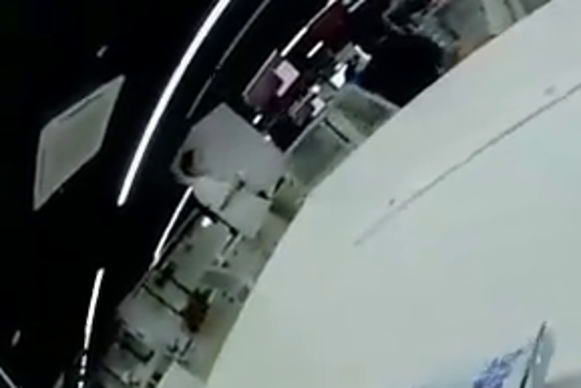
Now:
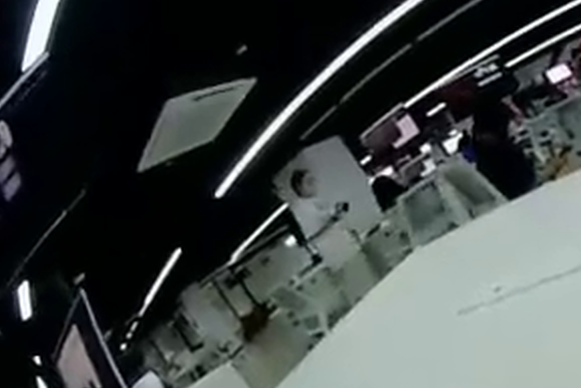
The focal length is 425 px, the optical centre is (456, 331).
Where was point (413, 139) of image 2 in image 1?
[295, 83]
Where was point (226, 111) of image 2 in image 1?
[102, 118]
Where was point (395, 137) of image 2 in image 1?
[276, 86]
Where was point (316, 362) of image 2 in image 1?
[236, 343]
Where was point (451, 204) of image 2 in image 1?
[348, 133]
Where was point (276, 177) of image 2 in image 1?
[172, 165]
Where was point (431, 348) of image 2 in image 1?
[335, 290]
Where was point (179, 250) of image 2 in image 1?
[102, 269]
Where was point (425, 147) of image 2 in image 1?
[313, 89]
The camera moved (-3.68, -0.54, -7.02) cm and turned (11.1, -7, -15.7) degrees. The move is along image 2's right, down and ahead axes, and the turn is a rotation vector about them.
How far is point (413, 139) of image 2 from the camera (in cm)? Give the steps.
In image 1: (295, 83)
Lens distortion: too large to triangulate
Depth ~ 336.5 cm
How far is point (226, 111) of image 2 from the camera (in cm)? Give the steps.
In image 1: (102, 118)
Lens distortion: too large to triangulate
Depth ~ 287.7 cm
